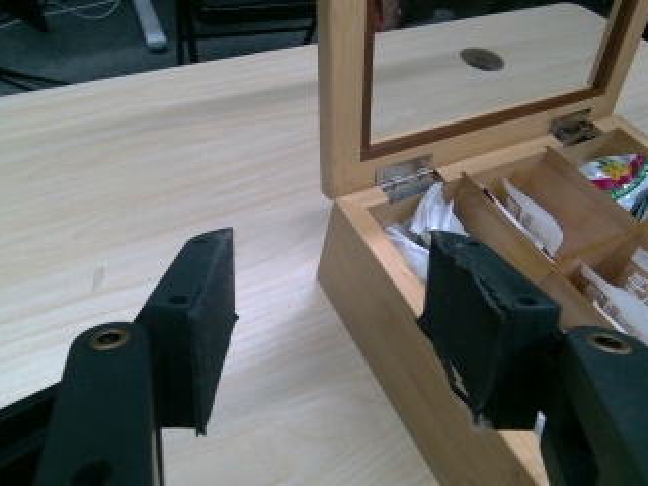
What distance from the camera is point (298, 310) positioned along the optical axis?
0.889 feet

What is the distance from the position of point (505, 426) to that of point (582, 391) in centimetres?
2.1

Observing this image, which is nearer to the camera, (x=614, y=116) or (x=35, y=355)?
(x=35, y=355)

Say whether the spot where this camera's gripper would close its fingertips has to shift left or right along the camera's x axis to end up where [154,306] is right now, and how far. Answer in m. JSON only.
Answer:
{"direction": "left", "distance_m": 0.030}

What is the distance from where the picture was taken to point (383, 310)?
0.218m

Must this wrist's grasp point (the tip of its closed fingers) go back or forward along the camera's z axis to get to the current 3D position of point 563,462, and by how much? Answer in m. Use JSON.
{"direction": "back", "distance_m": 0.045}

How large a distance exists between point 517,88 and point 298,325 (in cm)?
36.7

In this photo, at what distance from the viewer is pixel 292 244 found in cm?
30.2

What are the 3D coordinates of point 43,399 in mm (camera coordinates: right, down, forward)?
(-43, 24, 64)

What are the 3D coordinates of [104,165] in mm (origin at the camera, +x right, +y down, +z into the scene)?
(-168, -59, 324)

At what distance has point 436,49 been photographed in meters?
0.504

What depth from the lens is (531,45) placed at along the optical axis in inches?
21.13

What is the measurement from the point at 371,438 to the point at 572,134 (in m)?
0.231

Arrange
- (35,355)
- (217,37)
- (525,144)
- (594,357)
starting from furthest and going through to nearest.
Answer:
1. (217,37)
2. (525,144)
3. (35,355)
4. (594,357)

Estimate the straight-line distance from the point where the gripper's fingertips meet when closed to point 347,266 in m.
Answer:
0.127

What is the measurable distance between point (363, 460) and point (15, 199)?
0.284m

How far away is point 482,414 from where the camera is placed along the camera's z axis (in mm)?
82

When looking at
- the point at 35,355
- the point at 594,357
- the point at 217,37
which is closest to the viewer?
the point at 594,357

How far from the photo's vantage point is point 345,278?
0.247m

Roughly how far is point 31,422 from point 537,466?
16.3cm

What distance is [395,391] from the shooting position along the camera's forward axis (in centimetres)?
23.2

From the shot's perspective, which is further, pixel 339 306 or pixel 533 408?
pixel 339 306

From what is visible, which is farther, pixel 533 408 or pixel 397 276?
pixel 397 276

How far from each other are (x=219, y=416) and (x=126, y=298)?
0.303ft

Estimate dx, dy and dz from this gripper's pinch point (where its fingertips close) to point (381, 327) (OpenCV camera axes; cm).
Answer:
(2.7, 3.5, 11.3)

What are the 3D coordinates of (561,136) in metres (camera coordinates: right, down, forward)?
(0.154, -0.069, 0.294)

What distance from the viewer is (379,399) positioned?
244 mm
